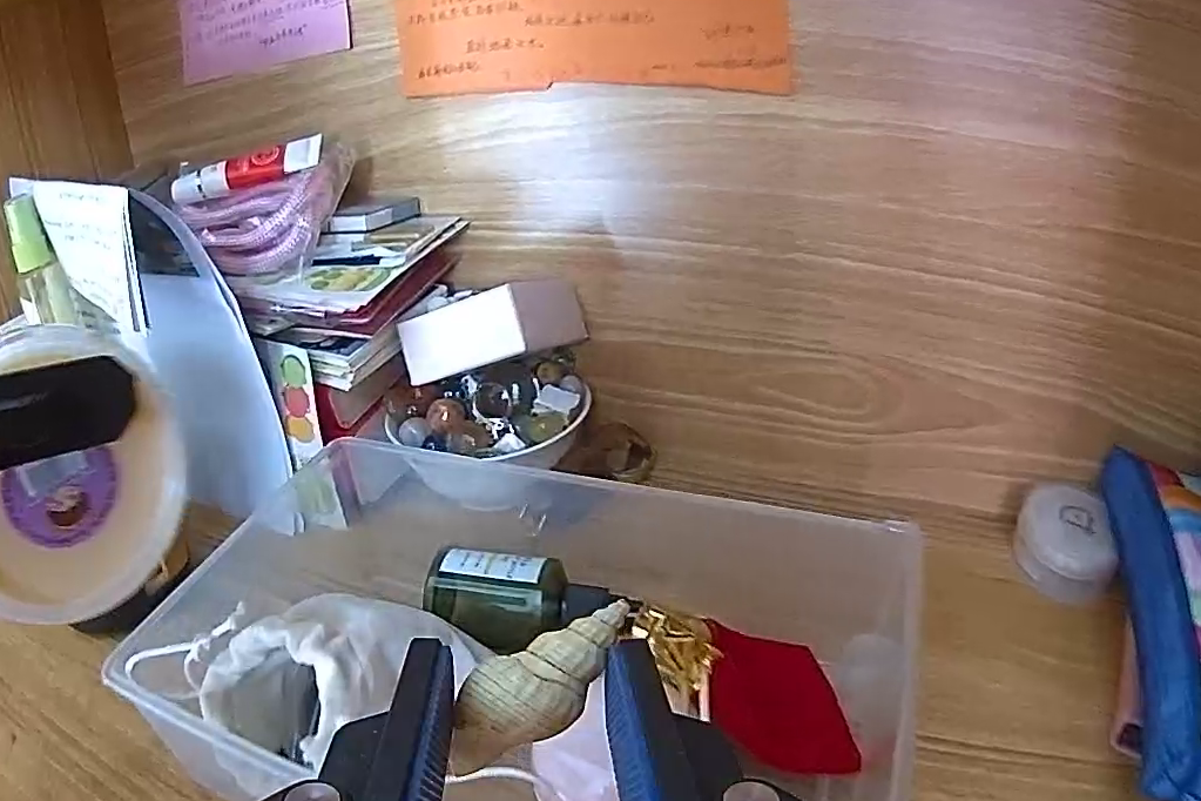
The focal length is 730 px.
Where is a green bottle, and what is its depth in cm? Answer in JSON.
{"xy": [497, 586], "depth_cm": 28.8}
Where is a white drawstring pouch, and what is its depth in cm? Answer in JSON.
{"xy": [321, 658], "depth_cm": 21.2}
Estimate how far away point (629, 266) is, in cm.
36.8
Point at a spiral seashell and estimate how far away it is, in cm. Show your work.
Location: (539, 673)
Opposite edges: (522, 651), (558, 733)
Size in the image = √((558 - 522)² + (733 - 651)²) = 90 px
True size ≈ 1.6 cm
Distance from the camera = focal length × true size / size in the image = 730 × 1.6 / 90 = 13.0 cm
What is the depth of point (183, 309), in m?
0.344
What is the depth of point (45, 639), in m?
0.340
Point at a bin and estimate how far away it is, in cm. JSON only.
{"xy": [768, 527], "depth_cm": 26.0}
